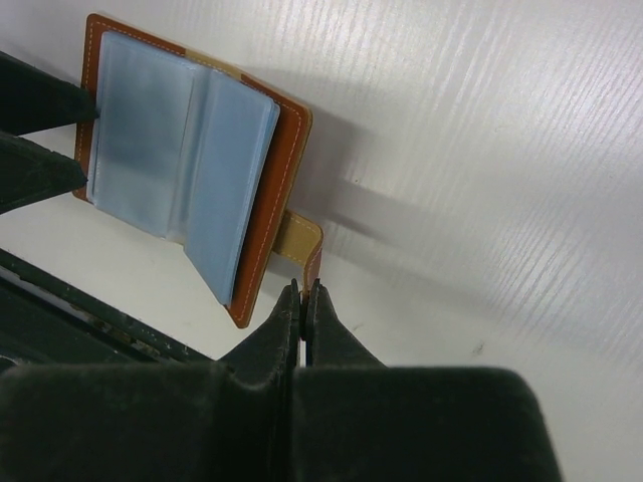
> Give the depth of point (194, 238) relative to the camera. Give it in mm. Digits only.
199
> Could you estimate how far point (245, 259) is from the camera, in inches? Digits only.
6.8
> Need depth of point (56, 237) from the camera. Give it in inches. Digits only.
10.4
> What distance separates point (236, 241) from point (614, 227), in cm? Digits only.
15.9
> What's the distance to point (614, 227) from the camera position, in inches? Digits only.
6.4
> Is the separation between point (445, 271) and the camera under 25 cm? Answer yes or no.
Yes.
